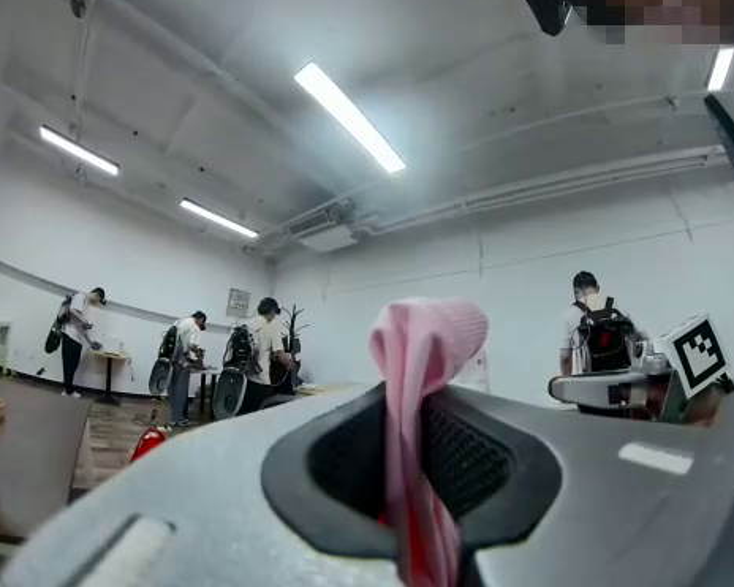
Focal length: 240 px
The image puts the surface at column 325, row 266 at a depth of 15 feet.
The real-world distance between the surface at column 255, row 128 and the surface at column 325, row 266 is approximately 9 feet.
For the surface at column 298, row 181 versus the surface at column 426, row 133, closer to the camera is the surface at column 426, row 133.
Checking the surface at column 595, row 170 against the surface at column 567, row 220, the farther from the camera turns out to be the surface at column 567, row 220.
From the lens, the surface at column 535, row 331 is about 7 feet away.
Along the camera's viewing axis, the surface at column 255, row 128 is 7 feet out.
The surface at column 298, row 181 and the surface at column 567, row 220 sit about 12 feet from each other.
